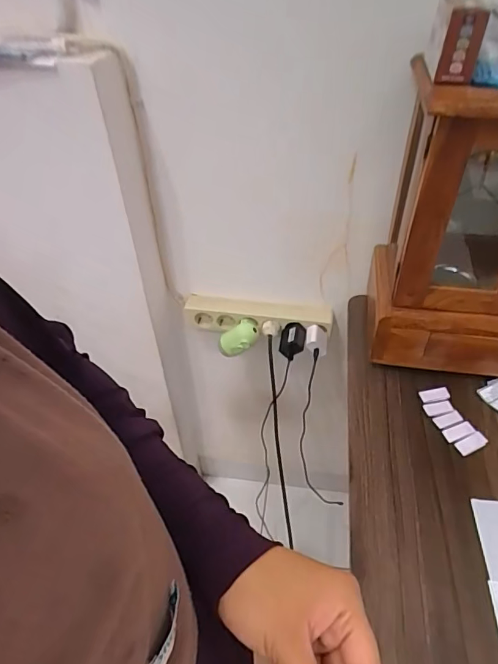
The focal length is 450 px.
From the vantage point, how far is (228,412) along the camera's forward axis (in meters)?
1.174

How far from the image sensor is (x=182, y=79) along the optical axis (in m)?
0.542

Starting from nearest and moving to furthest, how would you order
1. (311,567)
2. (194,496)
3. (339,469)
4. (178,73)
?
(311,567)
(194,496)
(178,73)
(339,469)

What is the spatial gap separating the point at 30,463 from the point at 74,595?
0.163 feet

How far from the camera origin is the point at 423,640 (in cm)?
44.5

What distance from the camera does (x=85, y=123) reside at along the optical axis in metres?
0.600

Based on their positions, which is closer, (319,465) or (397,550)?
(397,550)

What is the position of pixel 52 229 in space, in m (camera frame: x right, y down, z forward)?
(-0.321, -0.168, 0.734)

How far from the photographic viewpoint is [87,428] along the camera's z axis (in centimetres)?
20.7

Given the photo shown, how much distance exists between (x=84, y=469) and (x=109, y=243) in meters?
0.624

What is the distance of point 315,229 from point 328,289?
8.26 inches

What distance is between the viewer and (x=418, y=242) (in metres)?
0.562

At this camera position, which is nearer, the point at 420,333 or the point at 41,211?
the point at 420,333

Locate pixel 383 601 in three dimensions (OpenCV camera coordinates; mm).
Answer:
(142, 283, 474)

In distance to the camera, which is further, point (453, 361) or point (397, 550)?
point (453, 361)

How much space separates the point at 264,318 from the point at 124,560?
0.691m

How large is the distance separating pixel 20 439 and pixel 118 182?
57.1 cm

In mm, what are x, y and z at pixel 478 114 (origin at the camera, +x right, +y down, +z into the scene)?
(218, -207, 411)

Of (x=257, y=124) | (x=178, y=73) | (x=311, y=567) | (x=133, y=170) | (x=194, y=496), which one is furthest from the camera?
(x=133, y=170)

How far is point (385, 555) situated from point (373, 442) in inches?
5.33

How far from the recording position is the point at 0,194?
0.696 m

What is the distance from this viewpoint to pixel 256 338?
2.806ft

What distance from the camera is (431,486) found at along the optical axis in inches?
21.62
